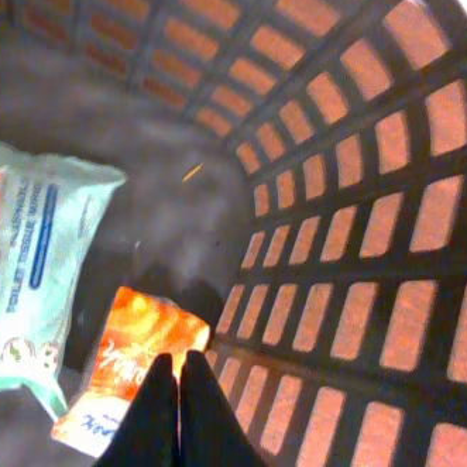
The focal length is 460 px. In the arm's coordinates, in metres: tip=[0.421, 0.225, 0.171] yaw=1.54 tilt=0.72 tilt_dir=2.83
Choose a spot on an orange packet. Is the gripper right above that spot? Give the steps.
Orange packet: pixel (151, 328)
Spot straight below the gripper: (115, 344)
Gap right in the image ≈ 0.018 m
Gap up in the image ≈ 0.008 m
Image right, in the arm's axes = (cos(yaw), sin(yaw)) = (cos(1.54), sin(1.54)) = (0.031, 1.000)
Image up, in the arm's axes = (-sin(yaw), cos(yaw)) = (-1.000, 0.031)
Move = gap right × image right + gap up × image up = 0.018 × (0.031, 1.000) + 0.008 × (-1.000, 0.031) = (-0.007, 0.018) m
Goal = tip + move = (0.421, 0.225) + (-0.007, 0.018) = (0.414, 0.243) m
Distance to move = √((-0.007)² + 0.018²) = 0.019 m
Lined up (within 0.02 m)? 0.019 < 0.02, so yes
